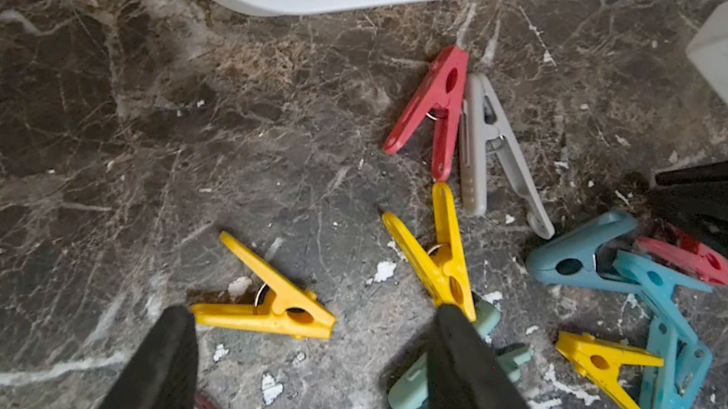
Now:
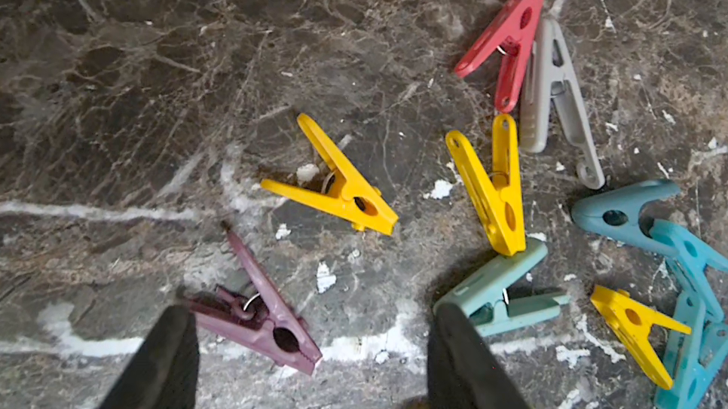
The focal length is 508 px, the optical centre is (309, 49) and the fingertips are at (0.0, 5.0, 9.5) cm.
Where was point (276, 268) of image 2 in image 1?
[218, 390]
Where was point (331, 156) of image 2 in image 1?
[259, 271]
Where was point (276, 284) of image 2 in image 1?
[220, 407]
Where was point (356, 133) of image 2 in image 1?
[287, 234]
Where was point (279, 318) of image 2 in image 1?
out of view
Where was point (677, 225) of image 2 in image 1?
[638, 255]
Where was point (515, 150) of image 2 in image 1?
[455, 220]
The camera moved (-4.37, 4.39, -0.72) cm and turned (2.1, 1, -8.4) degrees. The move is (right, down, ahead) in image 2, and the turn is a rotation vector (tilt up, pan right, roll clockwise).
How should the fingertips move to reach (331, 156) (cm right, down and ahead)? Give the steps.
Match in image 1: (259, 271)
Lens distortion: small
Without the rotation = (259, 271) rotated by (-2.1, -1, 8.4) degrees = (215, 283)
Disparity in y = 283 - 156 = 127 px
Pixels from centre = 283 - 49 = 234 px
Depth = (focal length * move down - pixels from centre * move ahead) / disparity = (508 * 4.39 - 234 * (-0.72)) / 127 = (2230.12 - (-168.48)) / 127 = 2398.6 / 127 = 18.9 cm
Right of the camera ≈ 0.8 cm
Down from the camera ≈ 3.7 cm
From the fingertips = (right, down, depth) - fingertips = (0.8, 3.7, 18.9) - (0.0, 5.0, 9.5) = (0.8, -1.3, 9.4) cm
If I closed now, would that point be between the fingertips? no
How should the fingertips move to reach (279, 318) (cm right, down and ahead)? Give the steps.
Match in image 1: out of view, so can't triangulate
Depth ≈ 18.3 cm
Right of the camera ≈ -1.1 cm
Down from the camera ≈ 9.1 cm
From the fingertips = (right, down, depth) - fingertips = (-1.1, 9.1, 18.3) - (0.0, 5.0, 9.5) = (-1.1, 4.1, 8.8) cm
If I closed now, would that point be between the fingertips? no
